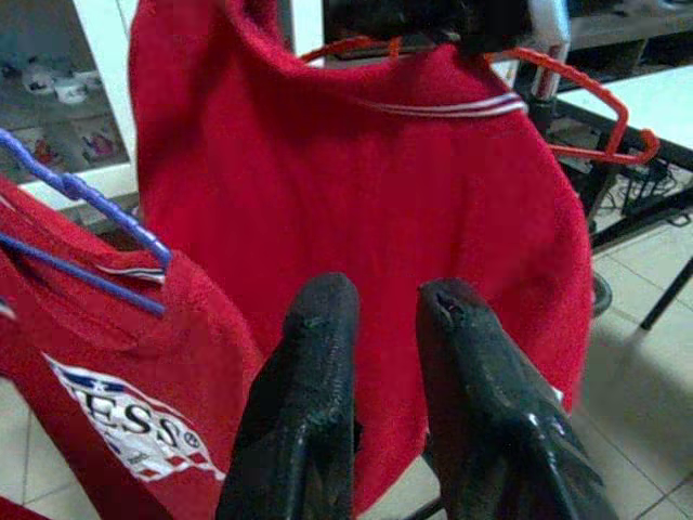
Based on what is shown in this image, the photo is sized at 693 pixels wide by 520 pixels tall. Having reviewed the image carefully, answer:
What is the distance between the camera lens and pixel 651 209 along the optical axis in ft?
2.477

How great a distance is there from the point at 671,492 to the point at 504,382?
118.4 centimetres

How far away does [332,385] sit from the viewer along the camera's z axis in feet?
0.211

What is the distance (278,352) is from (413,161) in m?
0.175

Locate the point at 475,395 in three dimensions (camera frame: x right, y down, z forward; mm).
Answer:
(18, 19, 62)

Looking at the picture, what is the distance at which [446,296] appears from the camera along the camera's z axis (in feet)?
0.269

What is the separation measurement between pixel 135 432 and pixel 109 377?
2.19 inches

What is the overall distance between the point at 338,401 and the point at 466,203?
181 millimetres

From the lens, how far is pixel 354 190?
0.801 feet

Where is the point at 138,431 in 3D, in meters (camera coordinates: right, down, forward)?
(-0.137, 0.110, 0.286)

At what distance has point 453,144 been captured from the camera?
0.220 m

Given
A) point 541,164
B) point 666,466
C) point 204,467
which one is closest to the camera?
point 541,164

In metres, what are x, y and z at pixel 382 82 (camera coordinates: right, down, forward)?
(0.015, -0.084, 0.210)

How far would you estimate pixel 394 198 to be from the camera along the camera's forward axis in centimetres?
23.7

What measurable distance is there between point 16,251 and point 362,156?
0.565ft

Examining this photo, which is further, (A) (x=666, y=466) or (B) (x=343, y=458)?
(A) (x=666, y=466)

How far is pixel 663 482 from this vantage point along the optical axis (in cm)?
94.9

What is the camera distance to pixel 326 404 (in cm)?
6.1

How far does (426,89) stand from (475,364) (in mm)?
174

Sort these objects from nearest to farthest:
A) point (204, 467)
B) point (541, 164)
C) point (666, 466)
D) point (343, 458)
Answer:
1. point (343, 458)
2. point (541, 164)
3. point (204, 467)
4. point (666, 466)

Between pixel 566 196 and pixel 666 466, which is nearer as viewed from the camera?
pixel 566 196

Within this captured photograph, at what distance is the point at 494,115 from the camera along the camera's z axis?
21.0 cm

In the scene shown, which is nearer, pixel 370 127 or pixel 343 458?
pixel 343 458
